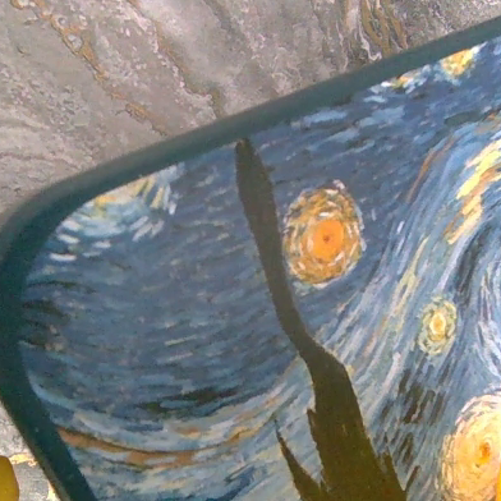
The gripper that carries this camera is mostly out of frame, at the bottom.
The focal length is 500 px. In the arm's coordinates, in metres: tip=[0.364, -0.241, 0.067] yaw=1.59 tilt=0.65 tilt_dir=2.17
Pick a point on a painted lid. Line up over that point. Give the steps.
Painted lid: pixel (343, 307)
Going straight down, the gripper lands at: (252, 483)
Gap right in the image ~ -0.001 m
Gap up in the image ~ 0.035 m
Image right, in the arm's axes = (cos(yaw), sin(yaw)) = (cos(1.59), sin(1.59)) = (-0.019, 1.000)
Image up, in the arm's axes = (-sin(yaw), cos(yaw)) = (-1.000, -0.019)
Move = gap right * image right + gap up * image up = -0.001 * (-0.019, 1.000) + 0.035 * (-1.000, -0.019) = (-0.035, -0.002) m
Target = tip + move = (0.364, -0.241) + (-0.035, -0.002) = (0.329, -0.243) m
Distance to move = sqrt((-0.035)**2 + (-0.002)**2) = 0.035 m
Lined up before the move (within 0.02 m)? 0.035 >= 0.02, so no
